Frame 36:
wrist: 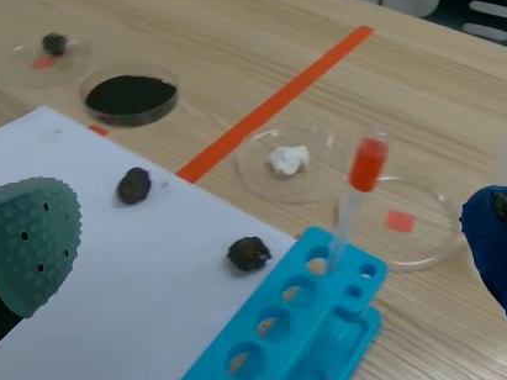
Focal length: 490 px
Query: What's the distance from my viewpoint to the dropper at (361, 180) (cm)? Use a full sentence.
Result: The dropper at (361, 180) lies at roughly 19.8 cm from the camera.
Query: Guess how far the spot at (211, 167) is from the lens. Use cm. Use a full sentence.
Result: In this image, the depth of the spot at (211, 167) is roughly 41.4 cm.
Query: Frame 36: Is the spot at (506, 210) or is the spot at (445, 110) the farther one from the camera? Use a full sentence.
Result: Of the spot at (506, 210) and the spot at (445, 110), the more distant from the viewpoint is the spot at (445, 110).
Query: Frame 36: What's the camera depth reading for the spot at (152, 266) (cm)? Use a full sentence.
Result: The z-distance from the camera to the spot at (152, 266) is 34.6 cm.
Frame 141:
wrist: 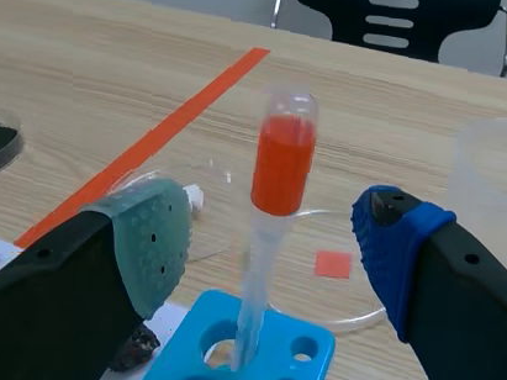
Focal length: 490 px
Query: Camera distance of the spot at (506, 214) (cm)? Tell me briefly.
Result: The spot at (506, 214) sits 18.7 cm from the camera.
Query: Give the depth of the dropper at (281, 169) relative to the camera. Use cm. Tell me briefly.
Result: The depth of the dropper at (281, 169) is 10.6 cm.
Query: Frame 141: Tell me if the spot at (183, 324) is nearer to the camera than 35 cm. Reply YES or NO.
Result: YES
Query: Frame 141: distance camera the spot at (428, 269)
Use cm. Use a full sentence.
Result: The estimated depth of the spot at (428, 269) from the camera is 7.6 cm.
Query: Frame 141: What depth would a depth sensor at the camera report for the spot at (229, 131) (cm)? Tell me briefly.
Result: The spot at (229, 131) sits 39.4 cm from the camera.
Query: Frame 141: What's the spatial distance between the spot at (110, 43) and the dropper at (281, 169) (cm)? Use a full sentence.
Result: The segment joining the spot at (110, 43) and the dropper at (281, 169) has a length of 46.4 cm.
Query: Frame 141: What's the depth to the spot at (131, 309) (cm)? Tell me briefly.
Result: The spot at (131, 309) sits 9.4 cm from the camera.
